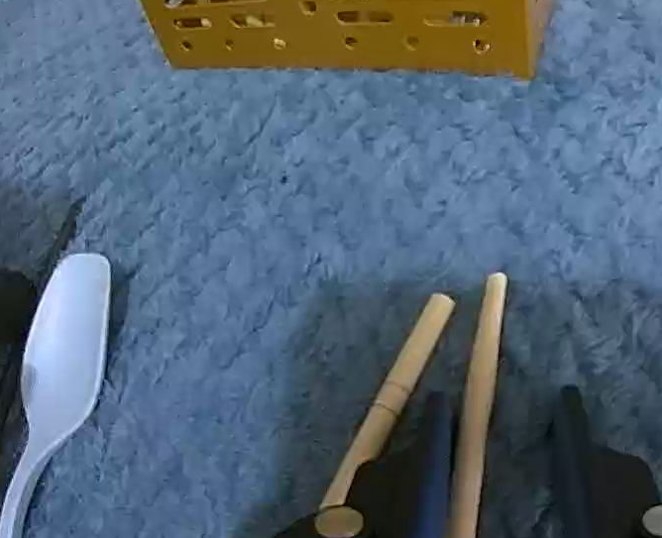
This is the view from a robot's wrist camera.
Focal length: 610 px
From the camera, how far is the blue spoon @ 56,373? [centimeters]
15.9 centimeters
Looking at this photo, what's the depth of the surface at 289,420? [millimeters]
135 millimeters
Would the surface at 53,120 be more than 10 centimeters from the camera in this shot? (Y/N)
Y
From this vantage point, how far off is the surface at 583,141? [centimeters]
15.6 centimeters
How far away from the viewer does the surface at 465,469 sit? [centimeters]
11.3 centimeters
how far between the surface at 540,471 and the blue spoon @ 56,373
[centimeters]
12.9 centimeters
